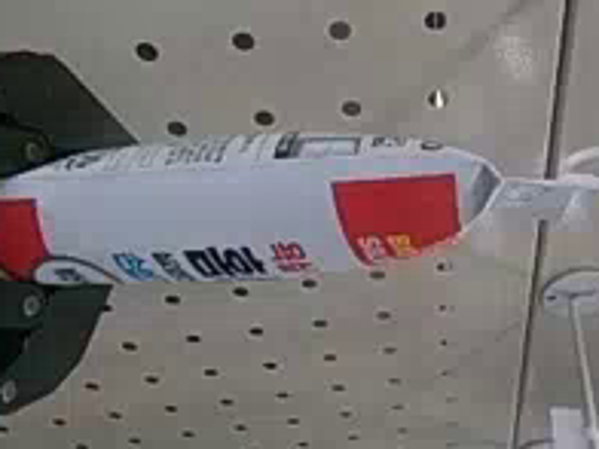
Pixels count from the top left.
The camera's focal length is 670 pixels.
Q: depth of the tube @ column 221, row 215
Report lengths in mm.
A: 107 mm
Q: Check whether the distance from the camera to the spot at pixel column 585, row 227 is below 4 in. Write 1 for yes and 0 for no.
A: 0
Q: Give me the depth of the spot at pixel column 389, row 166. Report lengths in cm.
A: 10 cm
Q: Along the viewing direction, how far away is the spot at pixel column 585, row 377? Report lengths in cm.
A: 34 cm
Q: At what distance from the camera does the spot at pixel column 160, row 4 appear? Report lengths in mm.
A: 196 mm
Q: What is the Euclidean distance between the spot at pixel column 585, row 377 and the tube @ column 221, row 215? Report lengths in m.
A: 0.30 m
